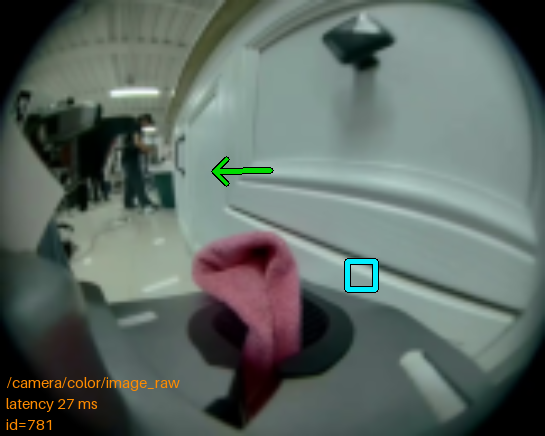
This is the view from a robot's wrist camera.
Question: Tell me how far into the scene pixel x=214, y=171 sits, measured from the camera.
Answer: About 0.173 metres.

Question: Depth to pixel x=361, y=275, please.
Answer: About 0.061 metres.

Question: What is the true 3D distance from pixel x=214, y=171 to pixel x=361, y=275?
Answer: About 0.203 metres.

